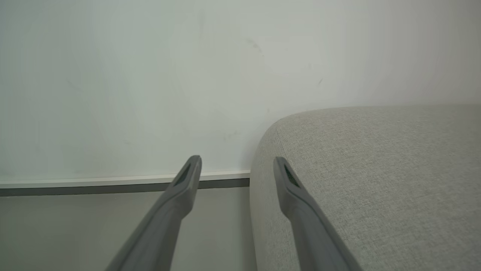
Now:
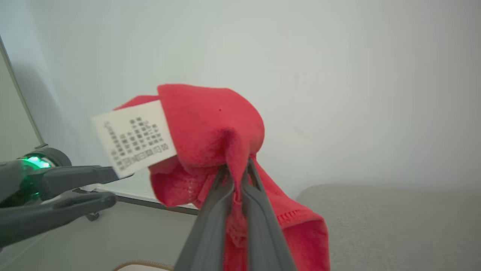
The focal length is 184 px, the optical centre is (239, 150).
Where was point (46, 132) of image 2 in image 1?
out of view
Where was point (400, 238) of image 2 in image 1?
[405, 145]
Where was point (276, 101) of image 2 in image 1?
out of view
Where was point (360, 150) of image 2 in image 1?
[320, 56]
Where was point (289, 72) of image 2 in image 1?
out of view
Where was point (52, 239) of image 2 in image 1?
out of view
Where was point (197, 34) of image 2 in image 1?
out of view
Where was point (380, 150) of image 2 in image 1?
[342, 55]
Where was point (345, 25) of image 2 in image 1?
out of view
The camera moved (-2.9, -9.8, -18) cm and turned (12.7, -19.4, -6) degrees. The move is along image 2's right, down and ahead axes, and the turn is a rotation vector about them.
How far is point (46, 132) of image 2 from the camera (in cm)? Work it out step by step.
In image 1: out of view, so can't triangulate
Estimated depth ≈ 95.0 cm
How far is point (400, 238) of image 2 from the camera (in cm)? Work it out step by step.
In image 1: (405, 145)
Lens distortion: too large to triangulate
Estimated depth ≈ 30.9 cm
